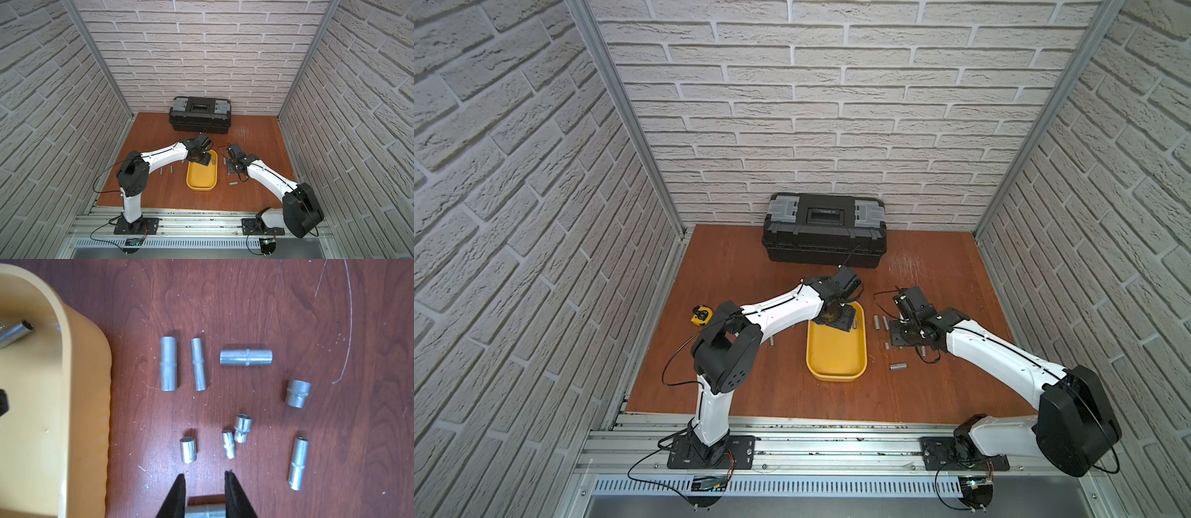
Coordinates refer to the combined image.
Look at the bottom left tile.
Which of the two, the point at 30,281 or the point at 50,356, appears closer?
the point at 30,281

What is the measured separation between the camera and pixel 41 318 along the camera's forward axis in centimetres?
17.0

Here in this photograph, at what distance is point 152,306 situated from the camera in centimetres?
16.7

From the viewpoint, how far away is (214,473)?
0.166m

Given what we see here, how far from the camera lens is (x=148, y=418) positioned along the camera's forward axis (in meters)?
0.169

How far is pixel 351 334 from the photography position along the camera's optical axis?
0.504ft

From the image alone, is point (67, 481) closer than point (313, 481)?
Yes

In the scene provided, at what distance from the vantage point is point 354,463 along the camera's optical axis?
0.510 feet

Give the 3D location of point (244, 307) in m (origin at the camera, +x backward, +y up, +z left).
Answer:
(-0.161, 0.074, -0.036)

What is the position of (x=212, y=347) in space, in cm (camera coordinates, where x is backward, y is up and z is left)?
(-16.4, 3.9, -0.6)

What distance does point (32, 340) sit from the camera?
17.2 cm

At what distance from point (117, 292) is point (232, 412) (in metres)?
0.164

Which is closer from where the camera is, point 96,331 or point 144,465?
point 96,331

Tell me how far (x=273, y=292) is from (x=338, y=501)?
20.1 cm

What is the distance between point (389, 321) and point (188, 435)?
21.8cm

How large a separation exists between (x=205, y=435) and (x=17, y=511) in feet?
0.713

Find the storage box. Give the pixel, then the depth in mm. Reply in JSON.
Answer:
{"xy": [89, 398], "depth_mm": 130}

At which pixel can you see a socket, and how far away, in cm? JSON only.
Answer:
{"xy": [205, 516], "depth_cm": 15.3}

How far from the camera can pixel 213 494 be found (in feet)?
0.545
